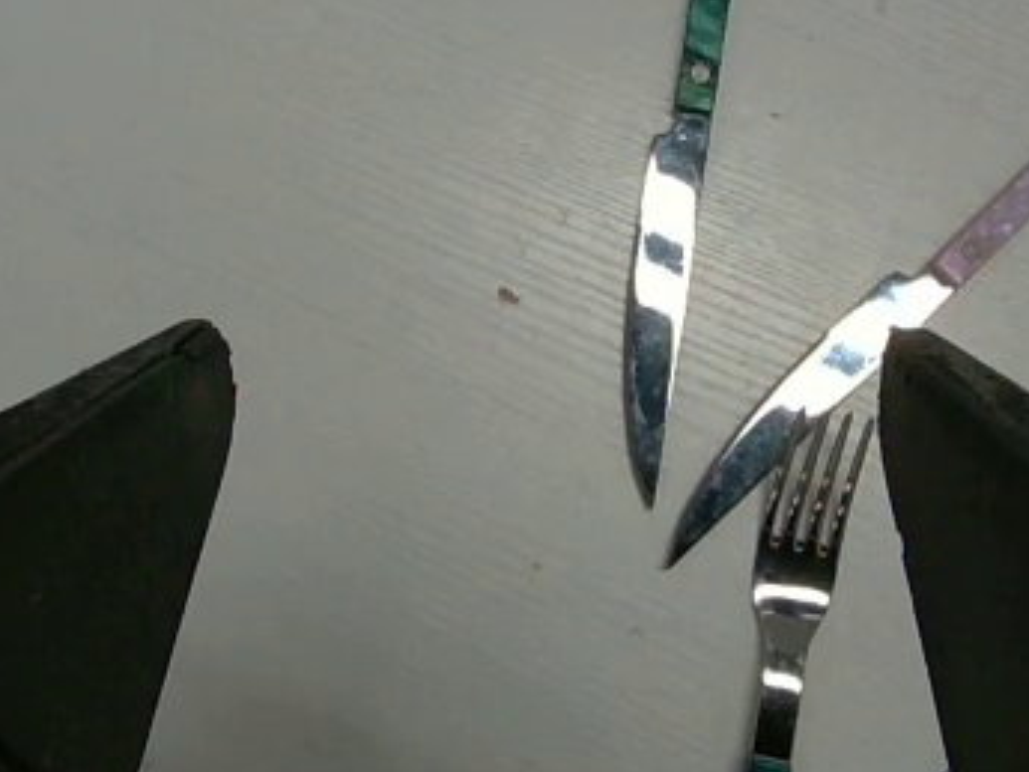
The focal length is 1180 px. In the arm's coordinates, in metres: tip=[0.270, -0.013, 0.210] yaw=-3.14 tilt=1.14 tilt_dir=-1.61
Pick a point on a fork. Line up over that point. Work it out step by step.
Fork: pixel (803, 529)
Going straight down, the gripper lands at: (514, 445)
Offset right in the image ≈ 0.085 m
Offset up in the image ≈ -0.024 m
Image right, in the arm's axes = (cos(yaw), sin(yaw)) = (cos(-3.14), sin(-3.14)) = (-1.000, -0.002)
Image up, in the arm's axes = (-sin(yaw), cos(yaw)) = (0.002, -1.000)
Move = offset right × image right + offset up × image up = 0.085 × (-1.000, -0.002) + (-0.024) × (0.002, -1.000) = (-0.085, 0.024) m
Goal = tip + move = (0.270, -0.013) + (-0.085, 0.024) = (0.185, 0.011) m
Distance to move = √((-0.085)² + 0.024²) = 0.088 m
Already lined up (within 0.02 m)? 0.088 ≥ 0.02, so no
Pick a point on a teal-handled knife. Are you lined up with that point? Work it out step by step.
Teal-handled knife: pixel (678, 162)
Going straight down, the gripper lands at: (514, 445)
Offset right in the image ≈ 0.049 m
Offset up in the image ≈ 0.086 m
Image right, in the arm's axes = (cos(yaw), sin(yaw)) = (cos(-3.14), sin(-3.14)) = (-1.000, -0.002)
Image up, in the arm's axes = (-sin(yaw), cos(yaw)) = (0.002, -1.000)
Move = offset right × image right + offset up × image up = 0.049 × (-1.000, -0.002) + 0.086 × (0.002, -1.000) = (-0.049, -0.086) m
Goal = tip + move = (0.270, -0.013) + (-0.049, -0.086) = (0.221, -0.099) m
Distance to move = √((-0.049)² + (-0.086)²) = 0.099 m
Lined up (within 0.02 m)? 0.099 ≥ 0.02, so no
